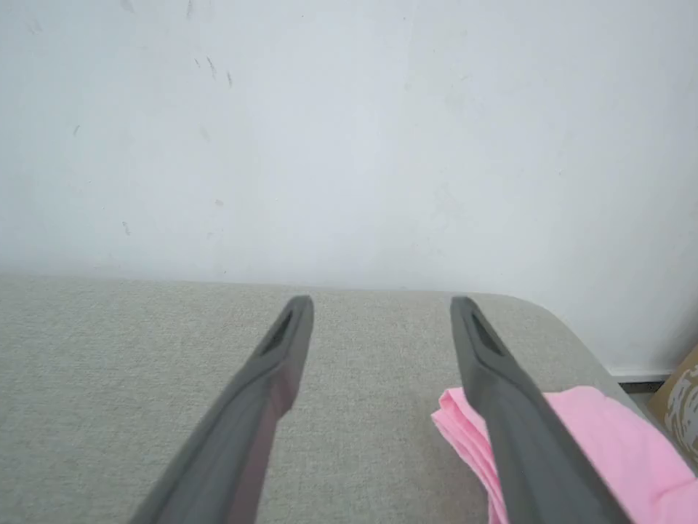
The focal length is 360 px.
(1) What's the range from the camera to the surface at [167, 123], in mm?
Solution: ~430 millimetres
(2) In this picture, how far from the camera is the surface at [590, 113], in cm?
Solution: ~42.9 centimetres
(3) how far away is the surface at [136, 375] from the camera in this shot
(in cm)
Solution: ~27.9 centimetres
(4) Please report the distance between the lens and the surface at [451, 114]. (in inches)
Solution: ~16.9 inches
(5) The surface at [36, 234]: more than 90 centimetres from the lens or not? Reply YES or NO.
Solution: NO
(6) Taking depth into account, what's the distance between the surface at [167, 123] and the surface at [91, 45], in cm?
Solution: ~9.9 centimetres
